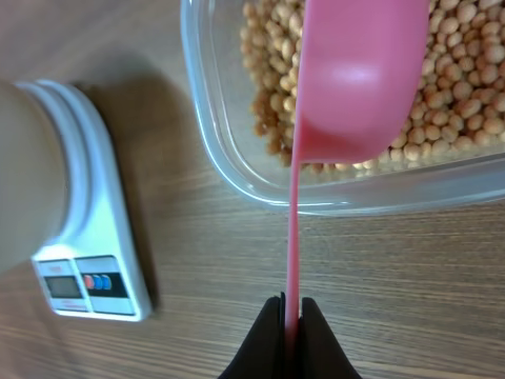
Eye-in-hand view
Prompt: Report fingertip-to-scale @ (86, 263) range. A rough figure will do.
Response: 28 cm.

Prompt: Fingertips to the scoop @ (364, 36), what's the distance? A rough figure will do.
Response: 8 cm.

